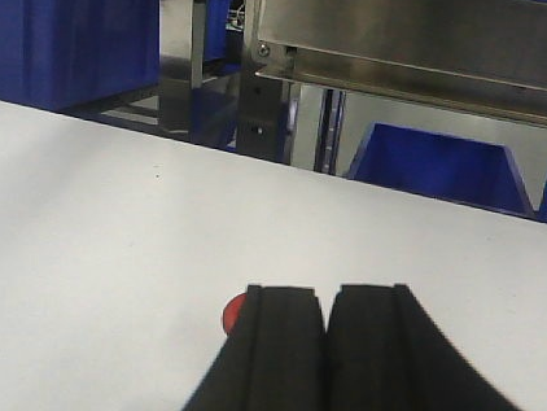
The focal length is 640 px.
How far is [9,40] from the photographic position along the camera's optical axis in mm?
723

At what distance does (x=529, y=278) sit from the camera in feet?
1.523

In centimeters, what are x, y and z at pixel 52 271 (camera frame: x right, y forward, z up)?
(-13.8, 42.4, -4.1)

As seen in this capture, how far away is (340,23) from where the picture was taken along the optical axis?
526 millimetres

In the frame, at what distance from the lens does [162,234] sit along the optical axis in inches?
18.56

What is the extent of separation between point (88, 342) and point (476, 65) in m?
0.353

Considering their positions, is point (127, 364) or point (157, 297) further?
point (157, 297)

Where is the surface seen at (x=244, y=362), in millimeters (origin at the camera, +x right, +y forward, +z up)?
(-4, 93, -22)

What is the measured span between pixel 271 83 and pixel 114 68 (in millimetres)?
252

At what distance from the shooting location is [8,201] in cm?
49.4

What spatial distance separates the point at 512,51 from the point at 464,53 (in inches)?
1.48

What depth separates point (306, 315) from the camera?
0.338ft

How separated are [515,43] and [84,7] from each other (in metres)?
0.487

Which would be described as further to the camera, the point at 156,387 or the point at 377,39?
the point at 377,39

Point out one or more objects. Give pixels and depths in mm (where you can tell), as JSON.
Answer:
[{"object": "steel rail", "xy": [498, 40], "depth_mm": 495}, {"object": "red button", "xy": [232, 315]}]

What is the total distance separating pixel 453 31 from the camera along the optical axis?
0.502m

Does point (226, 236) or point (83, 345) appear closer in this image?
point (83, 345)

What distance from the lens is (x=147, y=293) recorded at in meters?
0.410
